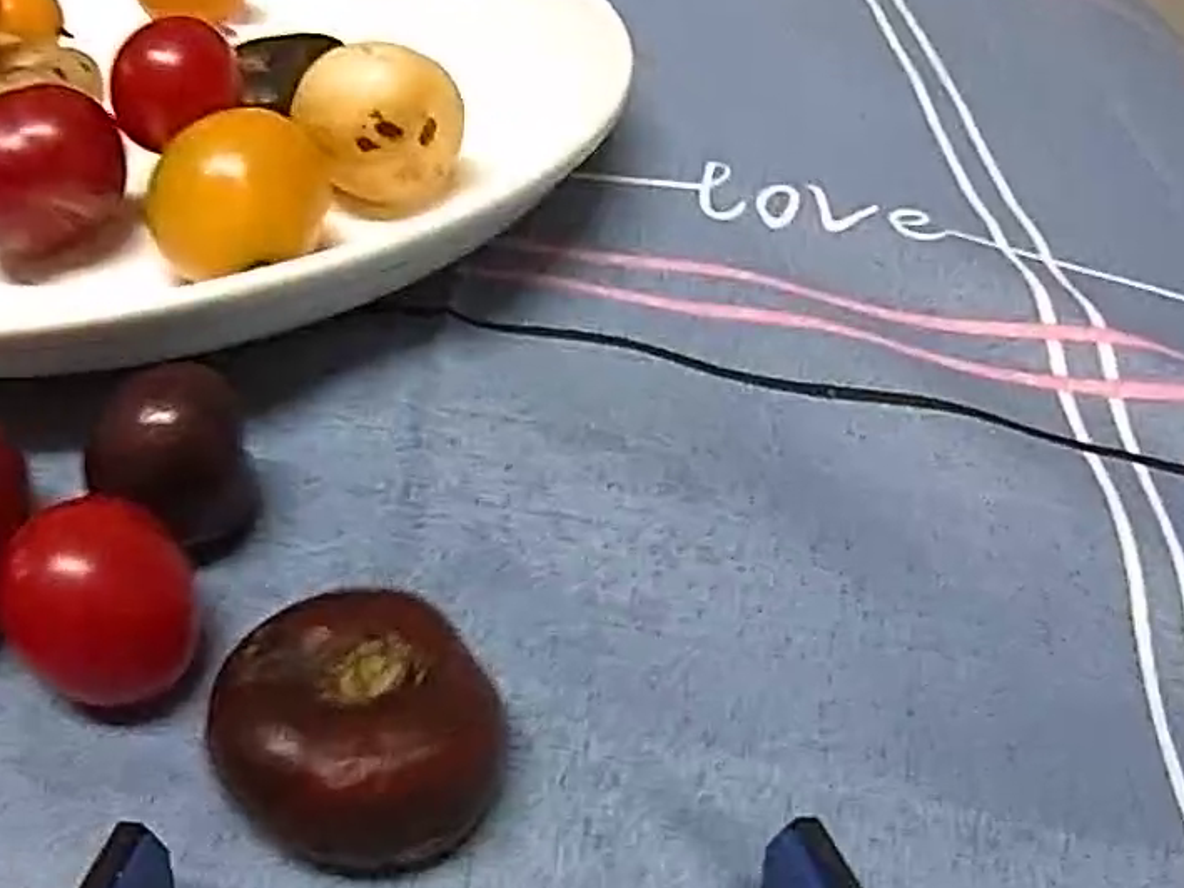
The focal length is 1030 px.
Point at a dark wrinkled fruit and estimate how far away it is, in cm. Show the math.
Pixel: (356, 730)
Opposite edges: (273, 616), (445, 856)
Apparent size = sqrt((445 - 273)^2 + (856 - 616)^2) = 295 px
Actual size ≈ 4.0 cm
Distance from the camera = focal length * actual size / apparent size = 1030 * 4.0 / 295 = 14.0 cm
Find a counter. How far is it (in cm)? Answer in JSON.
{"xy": [824, 655], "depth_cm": 16.1}
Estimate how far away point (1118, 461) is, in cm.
19.1
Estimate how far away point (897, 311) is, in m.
0.22
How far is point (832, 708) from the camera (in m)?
0.15
